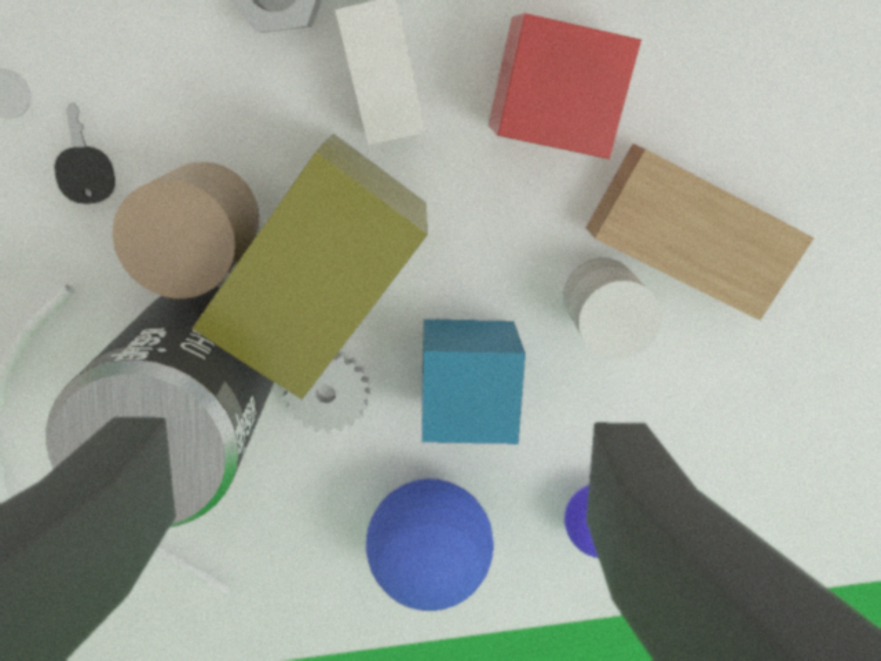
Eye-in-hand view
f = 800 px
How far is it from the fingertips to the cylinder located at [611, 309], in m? Roughly 0.245 m.
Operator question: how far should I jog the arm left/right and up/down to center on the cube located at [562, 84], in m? Right 0.060 m, up 0.061 m.
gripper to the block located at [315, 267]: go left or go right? Left.
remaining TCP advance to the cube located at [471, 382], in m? Roughly 0.222 m.
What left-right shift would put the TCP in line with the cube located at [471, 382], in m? Right 0.024 m.
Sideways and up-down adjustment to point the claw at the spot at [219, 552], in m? Left 0.115 m, down 0.193 m.
